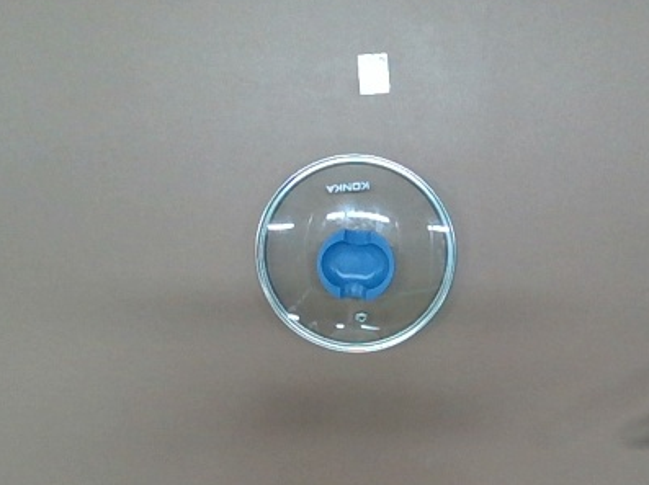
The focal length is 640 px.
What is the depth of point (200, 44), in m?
0.505
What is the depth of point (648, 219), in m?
0.546
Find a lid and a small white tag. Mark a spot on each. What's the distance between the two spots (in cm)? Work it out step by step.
Lid: pixel (355, 237), depth ≈ 49.6 cm
Small white tag: pixel (373, 69), depth ≈ 51.2 cm
Gap in the image plane ≈ 14.0 cm
Depth gap = 51.2 - 49.6 = 1.6 cm
Distance = √(gap in the image plane² + depth gap²) = √(14.0² + 1.6²) = 14.1 cm
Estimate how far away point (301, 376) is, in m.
0.574
